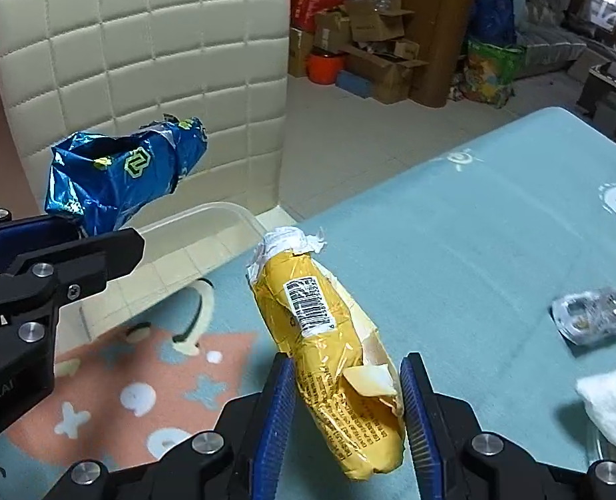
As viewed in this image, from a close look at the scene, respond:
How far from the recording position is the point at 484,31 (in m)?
2.140

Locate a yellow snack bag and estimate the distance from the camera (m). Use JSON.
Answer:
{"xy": [335, 369], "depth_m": 0.115}

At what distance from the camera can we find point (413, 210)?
0.913ft

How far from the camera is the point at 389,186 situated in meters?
0.300

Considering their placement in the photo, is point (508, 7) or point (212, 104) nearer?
point (212, 104)

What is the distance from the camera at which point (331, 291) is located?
130 millimetres

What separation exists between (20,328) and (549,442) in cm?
21.9

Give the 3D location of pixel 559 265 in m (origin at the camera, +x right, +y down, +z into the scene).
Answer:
(0.177, 0.009, 0.252)

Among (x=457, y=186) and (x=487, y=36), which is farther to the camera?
(x=487, y=36)

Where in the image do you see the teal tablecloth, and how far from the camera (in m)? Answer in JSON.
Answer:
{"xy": [482, 216], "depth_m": 0.281}

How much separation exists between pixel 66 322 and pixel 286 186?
1.200 metres

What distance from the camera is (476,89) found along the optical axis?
226.2cm

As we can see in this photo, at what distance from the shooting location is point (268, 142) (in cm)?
63.2

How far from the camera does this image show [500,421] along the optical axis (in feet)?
0.561

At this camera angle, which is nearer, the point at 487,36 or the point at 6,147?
the point at 6,147

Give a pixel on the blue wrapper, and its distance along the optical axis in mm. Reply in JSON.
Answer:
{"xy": [116, 176], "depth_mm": 135}

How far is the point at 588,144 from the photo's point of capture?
409mm

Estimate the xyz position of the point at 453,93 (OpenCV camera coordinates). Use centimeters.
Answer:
(87.1, -97.6, 229.0)

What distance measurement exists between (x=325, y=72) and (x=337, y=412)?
7.730ft

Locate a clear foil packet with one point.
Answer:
(602, 316)

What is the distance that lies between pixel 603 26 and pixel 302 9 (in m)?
4.476
